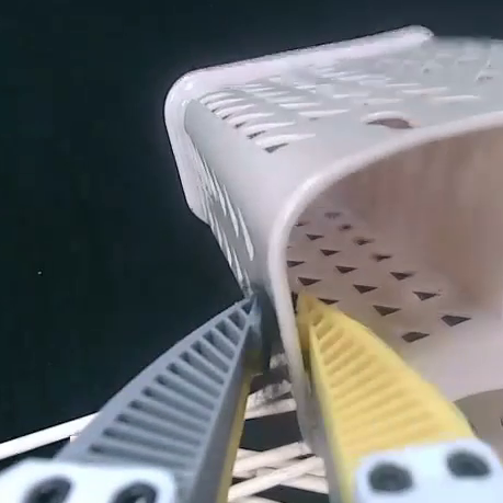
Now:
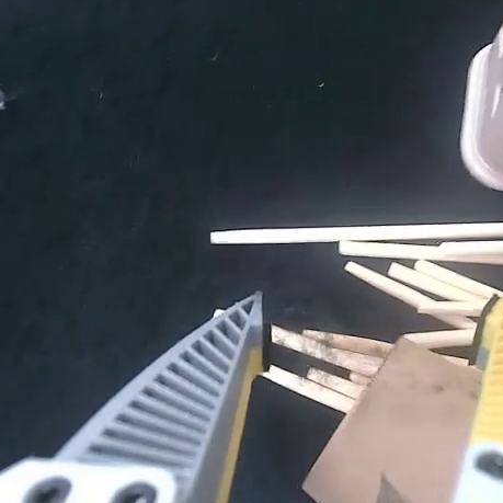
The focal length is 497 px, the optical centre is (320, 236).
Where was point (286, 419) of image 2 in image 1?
out of view
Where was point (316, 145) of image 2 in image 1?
[90, 327]
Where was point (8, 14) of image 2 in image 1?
out of view
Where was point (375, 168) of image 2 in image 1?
[150, 341]
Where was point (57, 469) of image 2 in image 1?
on the gripper
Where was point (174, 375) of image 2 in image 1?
on the gripper
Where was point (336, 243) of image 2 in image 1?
hidden
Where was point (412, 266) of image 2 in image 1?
hidden
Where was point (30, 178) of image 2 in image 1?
out of view
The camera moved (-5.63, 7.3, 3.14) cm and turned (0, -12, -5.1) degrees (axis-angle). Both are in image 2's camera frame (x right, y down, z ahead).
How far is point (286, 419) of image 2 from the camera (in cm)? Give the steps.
Match in image 1: out of view, so can't triangulate
Estimated depth ≈ 17.9 cm
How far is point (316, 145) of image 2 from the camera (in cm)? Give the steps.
Match in image 1: (90, 327)
Lens distortion: small
Corrected for the turn = (90, 327) rotated by (0, 12, 5.1) degrees = (200, 306)
Disparity in y = 306 - 145 = 161 px
Pixels from centre = 306 - 236 = 70 px
Depth = (focal length × move down - pixels from centre × move ahead) / disparity = (497 × 7.3 - 70 × 3.14) / 161 = (3628.1 - 219.8) / 161 = 3408.3 / 161 = 21.2 cm
